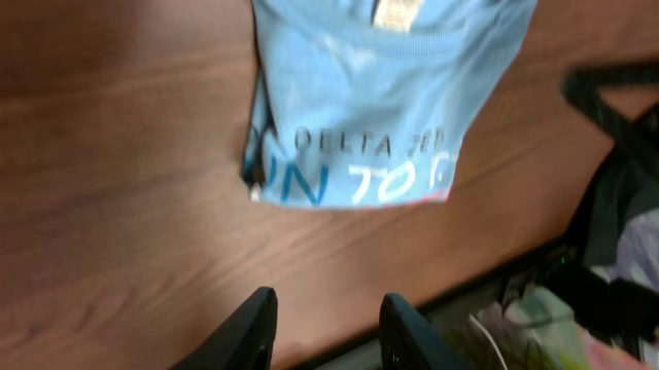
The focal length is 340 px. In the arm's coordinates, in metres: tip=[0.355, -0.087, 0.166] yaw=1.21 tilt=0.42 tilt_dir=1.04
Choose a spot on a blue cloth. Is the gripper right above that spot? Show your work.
Blue cloth: pixel (374, 93)
Going straight down, the gripper lands at: (228, 118)
Gap right in the picture ≈ 0.099 m
Gap up in the picture ≈ 0.016 m
Picture right, in the arm's axes = (cos(yaw), sin(yaw)) = (cos(1.21), sin(1.21)) = (0.353, 0.936)
Picture up, in the arm's axes = (-sin(yaw), cos(yaw)) = (-0.936, 0.353)
Move = gap right × picture right + gap up × picture up = 0.099 × (0.353, 0.936) + 0.016 × (-0.936, 0.353) = (0.020, 0.098) m
Target = tip + move = (0.355, -0.087) + (0.020, 0.098) = (0.375, 0.011) m
Distance to move = √(0.020² + 0.098²) = 0.100 m
Lined up (within 0.02 m)? 0.100 ≥ 0.02, so no
